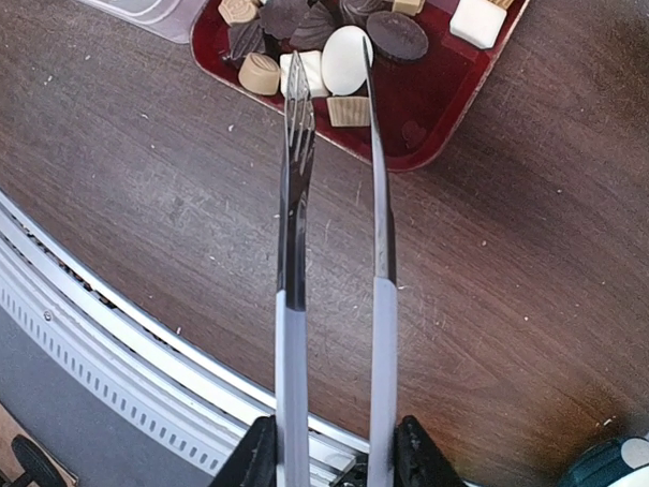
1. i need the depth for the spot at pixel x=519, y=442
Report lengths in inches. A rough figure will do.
9in.
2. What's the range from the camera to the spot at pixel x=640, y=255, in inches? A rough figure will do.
Estimated at 7in.
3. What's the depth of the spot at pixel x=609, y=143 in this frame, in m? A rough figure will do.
Somewhere near 0.18m.
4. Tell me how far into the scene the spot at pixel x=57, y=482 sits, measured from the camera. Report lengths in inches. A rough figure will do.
The spot at pixel x=57, y=482 sits about 13in away.
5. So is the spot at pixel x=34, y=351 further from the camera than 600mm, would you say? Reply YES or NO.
NO
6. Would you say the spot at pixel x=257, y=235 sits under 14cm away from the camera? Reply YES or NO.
NO
